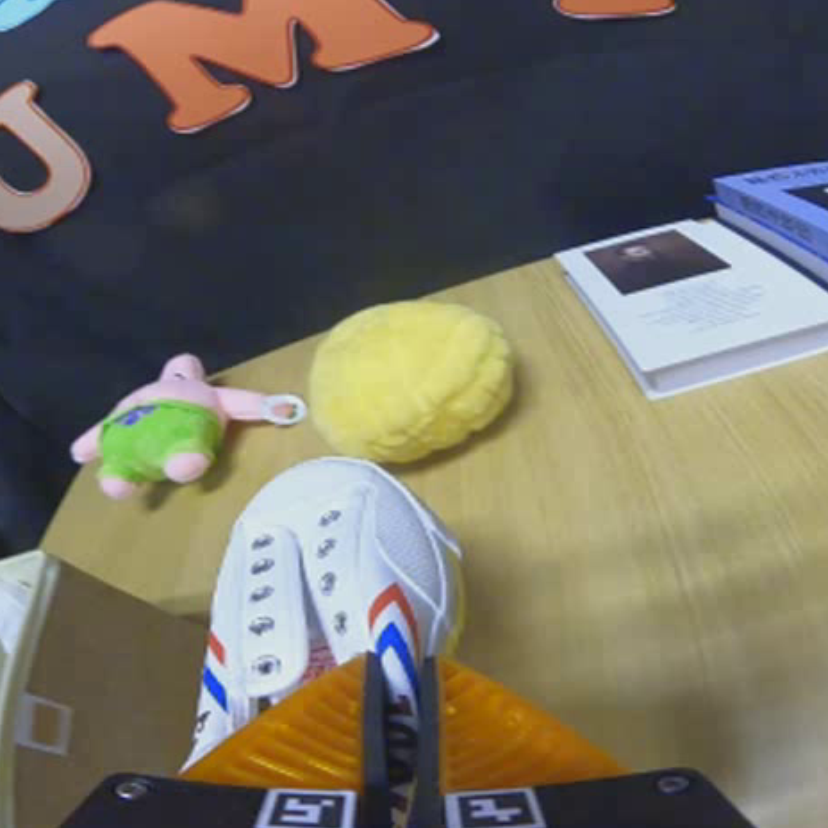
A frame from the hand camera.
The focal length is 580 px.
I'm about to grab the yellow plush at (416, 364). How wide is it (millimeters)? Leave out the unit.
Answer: 146
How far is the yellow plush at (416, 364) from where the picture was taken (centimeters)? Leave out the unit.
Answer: 39
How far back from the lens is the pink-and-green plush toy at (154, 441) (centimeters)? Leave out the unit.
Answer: 51
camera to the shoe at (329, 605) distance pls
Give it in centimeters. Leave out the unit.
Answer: 16
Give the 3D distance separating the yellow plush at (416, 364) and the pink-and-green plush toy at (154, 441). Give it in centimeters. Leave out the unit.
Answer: 27
